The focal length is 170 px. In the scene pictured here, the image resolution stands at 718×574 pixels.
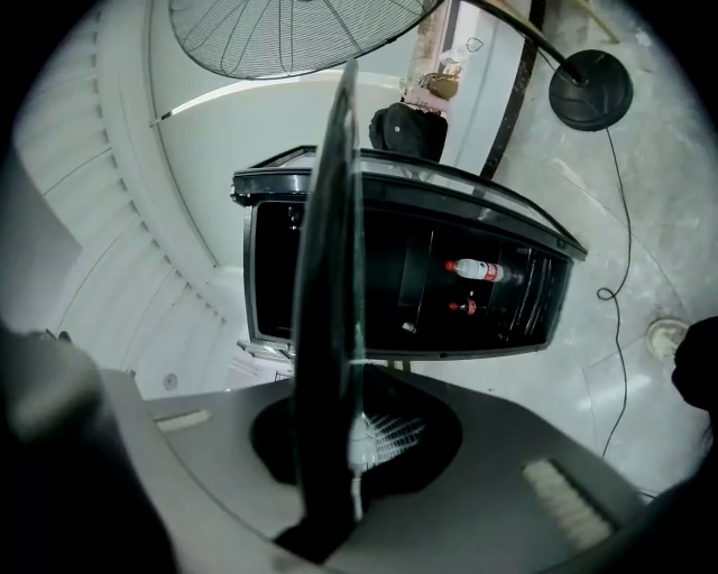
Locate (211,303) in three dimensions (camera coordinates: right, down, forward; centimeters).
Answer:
(-225.7, 31.5, 203.6)

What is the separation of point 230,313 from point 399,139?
317.5 centimetres

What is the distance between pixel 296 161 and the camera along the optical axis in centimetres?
38.8

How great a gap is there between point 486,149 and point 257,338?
1386 millimetres

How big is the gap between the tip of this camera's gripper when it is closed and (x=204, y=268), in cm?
252.0

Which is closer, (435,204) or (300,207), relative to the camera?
(435,204)

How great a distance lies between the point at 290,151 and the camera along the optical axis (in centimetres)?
40.8

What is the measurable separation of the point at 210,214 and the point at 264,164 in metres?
1.64

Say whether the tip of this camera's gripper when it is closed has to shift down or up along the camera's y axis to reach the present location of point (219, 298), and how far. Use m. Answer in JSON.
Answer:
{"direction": "down", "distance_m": 0.189}

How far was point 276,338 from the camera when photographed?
37.8 cm

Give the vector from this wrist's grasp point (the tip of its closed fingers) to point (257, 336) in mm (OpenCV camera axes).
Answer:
(-256, 85, 269)

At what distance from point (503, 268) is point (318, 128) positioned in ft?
4.20

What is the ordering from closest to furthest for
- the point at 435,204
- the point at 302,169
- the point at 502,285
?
1. the point at 302,169
2. the point at 435,204
3. the point at 502,285

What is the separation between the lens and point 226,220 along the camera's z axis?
133.5cm

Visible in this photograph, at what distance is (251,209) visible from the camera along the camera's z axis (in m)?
0.31

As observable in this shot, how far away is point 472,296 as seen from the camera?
61.1 cm

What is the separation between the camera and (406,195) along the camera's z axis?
0.951 feet

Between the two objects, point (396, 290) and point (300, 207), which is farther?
point (396, 290)

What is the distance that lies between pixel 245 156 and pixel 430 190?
1401 mm

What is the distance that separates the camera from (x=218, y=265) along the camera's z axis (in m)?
1.82

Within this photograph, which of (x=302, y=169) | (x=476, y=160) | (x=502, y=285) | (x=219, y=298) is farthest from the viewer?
(x=219, y=298)

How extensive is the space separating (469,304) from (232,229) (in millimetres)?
2000

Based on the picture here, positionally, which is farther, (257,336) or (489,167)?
(489,167)

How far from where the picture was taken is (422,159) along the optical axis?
20.88 inches

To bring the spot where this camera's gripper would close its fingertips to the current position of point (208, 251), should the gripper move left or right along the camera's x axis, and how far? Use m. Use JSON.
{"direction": "left", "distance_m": 1.873}

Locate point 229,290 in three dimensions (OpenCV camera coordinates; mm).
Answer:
(-1763, 114, 1915)

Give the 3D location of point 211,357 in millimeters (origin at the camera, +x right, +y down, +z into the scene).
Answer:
(-2395, 1194, 2033)
